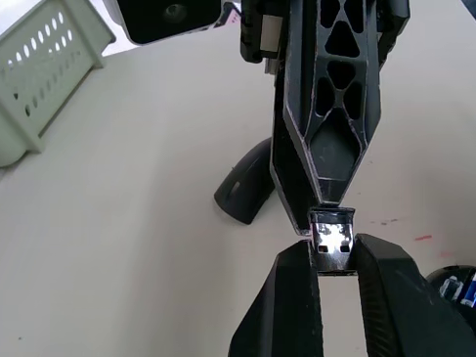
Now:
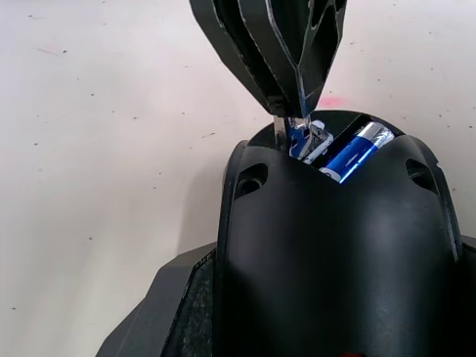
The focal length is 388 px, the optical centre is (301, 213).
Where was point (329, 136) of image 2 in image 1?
[461, 283]
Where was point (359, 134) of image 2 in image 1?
[473, 279]
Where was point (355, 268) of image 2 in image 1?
out of view
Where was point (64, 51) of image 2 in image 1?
hidden
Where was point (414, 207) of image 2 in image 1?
out of view
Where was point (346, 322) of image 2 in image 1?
out of view
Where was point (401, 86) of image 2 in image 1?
out of view
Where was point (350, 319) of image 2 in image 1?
out of view
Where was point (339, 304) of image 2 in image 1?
out of view
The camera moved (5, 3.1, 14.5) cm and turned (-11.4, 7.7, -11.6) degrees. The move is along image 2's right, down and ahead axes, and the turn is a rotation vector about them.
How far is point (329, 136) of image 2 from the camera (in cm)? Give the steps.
Match in image 1: (461, 283)
Lens distortion: small
Without the rotation = (461, 283) rotated by (11.4, -7.7, 11.6) degrees = (392, 228)
Parallax in y = 228 - 136 = 92 px
Pixels from centre = 228 - 213 = 15 px
Depth = (focal length * move down - pixels from centre * move ahead) / parallax = (388 * 3.1 - 15 * 14.5) / 92 = (1202.8 - 217.5) / 92 = 985.3 / 92 = 10.7 cm
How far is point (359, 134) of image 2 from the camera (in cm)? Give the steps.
Match in image 1: (473, 279)
Lens distortion: small
Without the rotation = (473, 279) rotated by (11.4, -7.7, 11.6) degrees = (403, 226)
Parallax in y = 226 - 134 = 92 px
Pixels from centre = 226 - 213 = 13 px
Depth = (focal length * move down - pixels from centre * move ahead) / parallax = (388 * 3.1 - 13 * 14.5) / 92 = (1202.8 - 188.5) / 92 = 1014.3 / 92 = 11.0 cm
